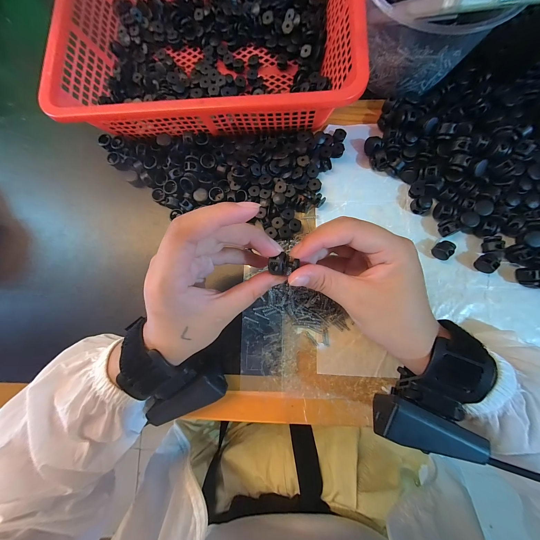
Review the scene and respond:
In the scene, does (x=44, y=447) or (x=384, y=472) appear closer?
(x=44, y=447)

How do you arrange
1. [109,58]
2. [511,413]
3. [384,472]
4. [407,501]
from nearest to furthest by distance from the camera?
1. [511,413]
2. [407,501]
3. [109,58]
4. [384,472]

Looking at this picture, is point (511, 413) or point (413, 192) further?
point (413, 192)

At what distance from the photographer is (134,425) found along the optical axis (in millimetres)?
210

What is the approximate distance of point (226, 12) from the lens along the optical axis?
0.883 feet

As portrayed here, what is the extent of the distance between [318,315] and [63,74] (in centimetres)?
35.1

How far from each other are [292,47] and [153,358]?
1.185ft

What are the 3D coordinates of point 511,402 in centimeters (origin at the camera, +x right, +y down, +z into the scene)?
(16.5, 9.0, 15.5)

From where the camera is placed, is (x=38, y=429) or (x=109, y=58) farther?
(x=109, y=58)

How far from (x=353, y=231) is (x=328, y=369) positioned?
14.9cm

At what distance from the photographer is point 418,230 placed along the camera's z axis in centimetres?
23.8

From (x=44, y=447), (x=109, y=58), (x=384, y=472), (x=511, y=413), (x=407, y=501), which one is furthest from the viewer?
(x=384, y=472)

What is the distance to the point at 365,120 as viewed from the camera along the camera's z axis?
26.2 centimetres

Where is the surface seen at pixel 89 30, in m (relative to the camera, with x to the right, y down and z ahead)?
(-0.199, -0.264, 0.251)

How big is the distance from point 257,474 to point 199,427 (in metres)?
0.15

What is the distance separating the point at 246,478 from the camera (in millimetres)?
314

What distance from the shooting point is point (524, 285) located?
220 millimetres

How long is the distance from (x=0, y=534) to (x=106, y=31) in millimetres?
495

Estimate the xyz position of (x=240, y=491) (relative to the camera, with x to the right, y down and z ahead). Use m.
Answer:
(-0.040, 0.301, 0.308)

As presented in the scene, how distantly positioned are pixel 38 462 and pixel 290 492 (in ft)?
0.90

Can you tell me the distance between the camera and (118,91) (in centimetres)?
26.4

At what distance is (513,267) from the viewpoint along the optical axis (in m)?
0.22

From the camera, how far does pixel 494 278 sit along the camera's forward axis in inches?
8.88
